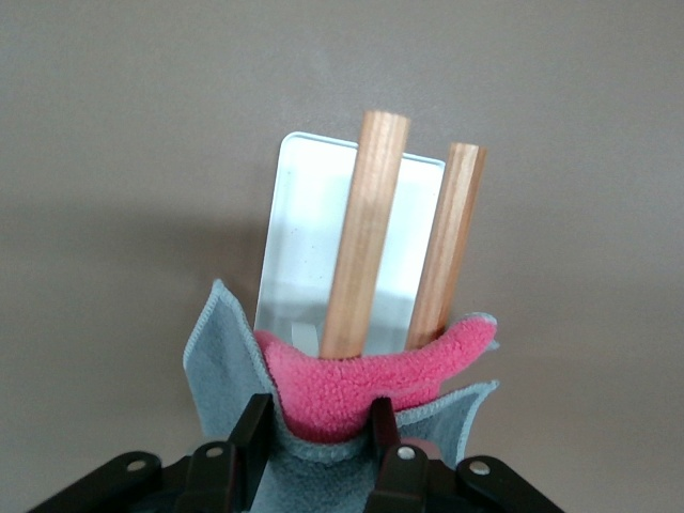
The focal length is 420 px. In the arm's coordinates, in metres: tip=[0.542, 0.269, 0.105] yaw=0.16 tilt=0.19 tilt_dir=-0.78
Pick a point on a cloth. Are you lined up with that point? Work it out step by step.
Cloth: at (354, 381)
Going straight down, the gripper lands at: (319, 417)
Error right in the picture ≈ 0.011 m
Error up in the picture ≈ 0.027 m
Picture right, in the arm's axes = (cos(yaw), sin(yaw)) = (cos(0.16), sin(0.16)) = (0.987, 0.159)
Picture up, in the arm's axes = (-sin(yaw), cos(yaw)) = (-0.159, 0.987)
Move = error right × picture right + error up × picture up = 0.011 × (0.987, 0.159) + 0.027 × (-0.159, 0.987) = (0.007, 0.028) m
Goal = tip + move = (0.542, 0.269) + (0.007, 0.028) = (0.549, 0.297) m
Distance to move = √(0.007² + 0.028²) = 0.029 m
Lined up (within 0.02 m)? 0.029 ≥ 0.02, so no
